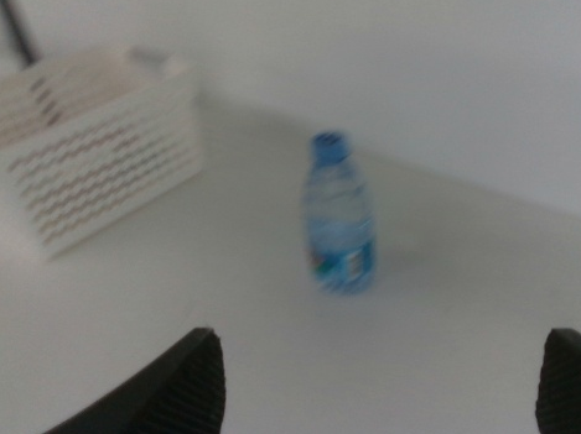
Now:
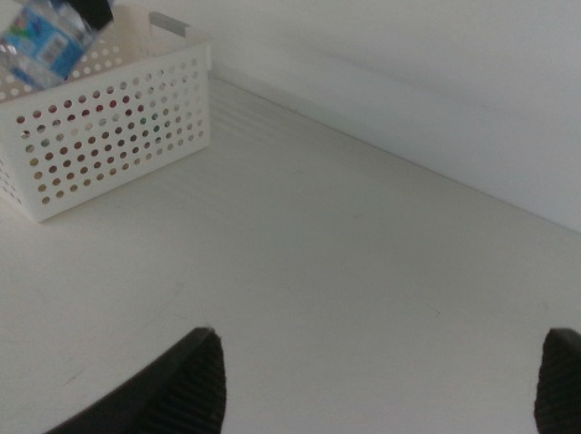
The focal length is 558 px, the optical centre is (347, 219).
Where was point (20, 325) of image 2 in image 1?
[34, 366]
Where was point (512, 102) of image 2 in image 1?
[491, 93]
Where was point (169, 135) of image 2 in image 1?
[161, 164]
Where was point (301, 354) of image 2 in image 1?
[311, 363]
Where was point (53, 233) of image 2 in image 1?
[58, 272]
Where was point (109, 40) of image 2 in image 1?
[93, 79]
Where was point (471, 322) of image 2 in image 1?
[475, 313]
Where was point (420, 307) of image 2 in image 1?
[423, 304]
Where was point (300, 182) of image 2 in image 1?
[294, 195]
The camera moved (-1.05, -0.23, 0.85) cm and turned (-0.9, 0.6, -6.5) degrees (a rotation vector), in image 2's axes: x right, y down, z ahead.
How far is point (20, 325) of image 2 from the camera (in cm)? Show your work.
Same point in image 1: (34, 366)
Lens distortion: small
Corrected for the turn = (34, 366) rotated by (0.9, -0.6, 6.5) degrees = (13, 321)
Disparity in x = 13 − 20 = -7 px, too small to triangulate
Depth by eye ≈ 48.4 cm
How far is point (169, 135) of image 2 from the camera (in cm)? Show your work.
Same point in image 1: (161, 164)
Lens distortion: small
Corrected for the turn = (161, 164) rotated by (0.9, -0.6, 6.5) degrees = (162, 134)
Disparity in x = 162 − 169 = -7 px, too small to triangulate
Depth by eye ≈ 67.7 cm
